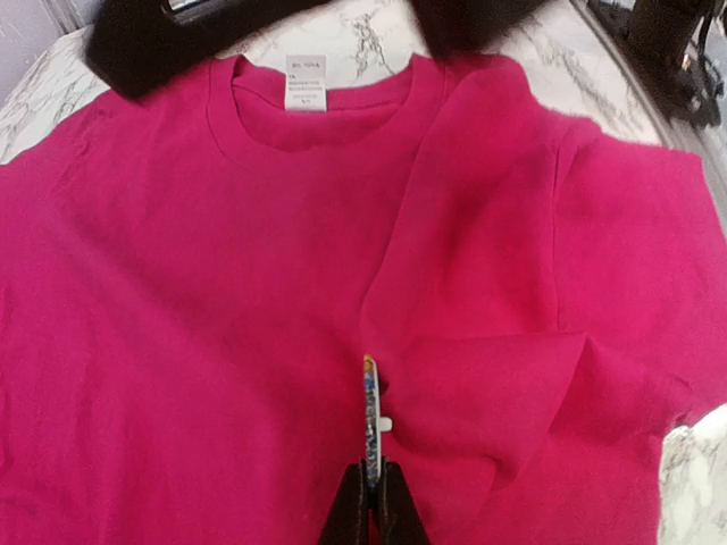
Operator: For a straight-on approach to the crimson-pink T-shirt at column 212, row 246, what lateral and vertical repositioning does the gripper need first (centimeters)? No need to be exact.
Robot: You'd go 8 cm to the left and 3 cm up.
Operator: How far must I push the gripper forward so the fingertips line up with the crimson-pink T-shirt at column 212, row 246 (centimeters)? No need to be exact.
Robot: 10 cm in the pointing direction.
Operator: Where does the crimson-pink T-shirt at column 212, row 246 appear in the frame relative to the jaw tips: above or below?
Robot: In the frame, the crimson-pink T-shirt at column 212, row 246 is above the jaw tips.
